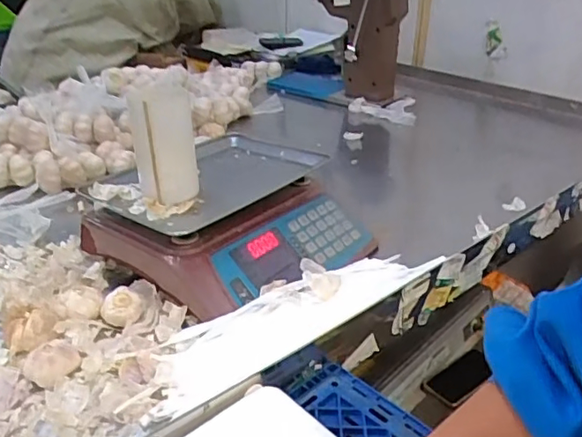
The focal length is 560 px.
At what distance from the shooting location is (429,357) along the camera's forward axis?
3.669 ft

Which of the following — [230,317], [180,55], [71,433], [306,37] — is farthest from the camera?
[180,55]

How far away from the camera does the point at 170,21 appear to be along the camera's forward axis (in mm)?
2385

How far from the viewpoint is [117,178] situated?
82.1 centimetres

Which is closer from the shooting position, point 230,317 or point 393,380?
point 230,317

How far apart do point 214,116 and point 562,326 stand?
960mm

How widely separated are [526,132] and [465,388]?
2.098 ft

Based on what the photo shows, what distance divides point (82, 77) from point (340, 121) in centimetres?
65.8

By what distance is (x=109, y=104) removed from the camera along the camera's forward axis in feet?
3.870

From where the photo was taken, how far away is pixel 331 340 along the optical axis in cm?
68.0

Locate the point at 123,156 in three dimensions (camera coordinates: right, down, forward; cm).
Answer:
(-31.4, -11.7, 105.5)

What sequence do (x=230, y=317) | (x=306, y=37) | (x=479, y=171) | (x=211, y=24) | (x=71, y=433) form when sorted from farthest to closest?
(x=211, y=24)
(x=306, y=37)
(x=479, y=171)
(x=230, y=317)
(x=71, y=433)

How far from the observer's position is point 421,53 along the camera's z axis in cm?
157.1

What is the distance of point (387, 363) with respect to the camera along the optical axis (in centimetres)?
106.4

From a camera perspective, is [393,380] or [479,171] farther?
[479,171]

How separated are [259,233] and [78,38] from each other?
74.03 inches

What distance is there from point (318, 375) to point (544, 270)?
1.103 m

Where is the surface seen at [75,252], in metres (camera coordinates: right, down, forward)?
(-0.323, 0.051, 0.841)

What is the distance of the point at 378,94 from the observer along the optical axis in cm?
142.4

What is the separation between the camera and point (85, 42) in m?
2.258

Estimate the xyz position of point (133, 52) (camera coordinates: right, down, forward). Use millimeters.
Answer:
(-623, -658, 2225)

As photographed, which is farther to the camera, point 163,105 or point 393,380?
point 393,380

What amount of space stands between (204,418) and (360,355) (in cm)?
23.8
